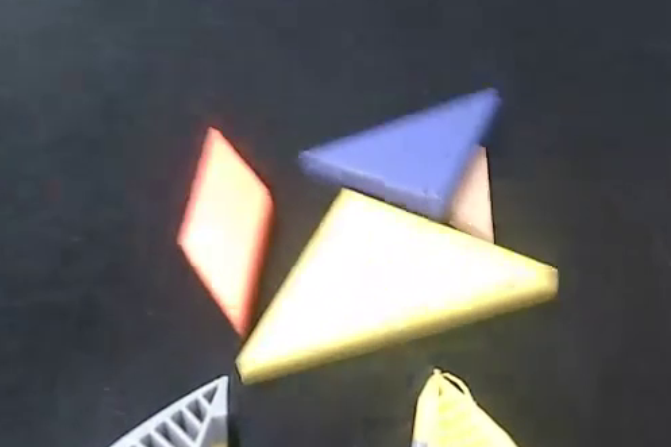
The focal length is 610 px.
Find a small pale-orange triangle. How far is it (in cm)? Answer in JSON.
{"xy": [473, 196], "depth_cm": 20.7}
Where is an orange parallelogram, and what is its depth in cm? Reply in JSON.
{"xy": [224, 226], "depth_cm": 21.2}
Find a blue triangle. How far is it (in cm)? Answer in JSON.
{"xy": [404, 150], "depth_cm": 21.7}
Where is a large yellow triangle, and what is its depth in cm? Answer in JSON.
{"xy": [385, 282], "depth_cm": 19.5}
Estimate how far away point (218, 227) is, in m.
0.213
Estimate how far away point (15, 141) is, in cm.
25.7
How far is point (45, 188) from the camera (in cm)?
24.2
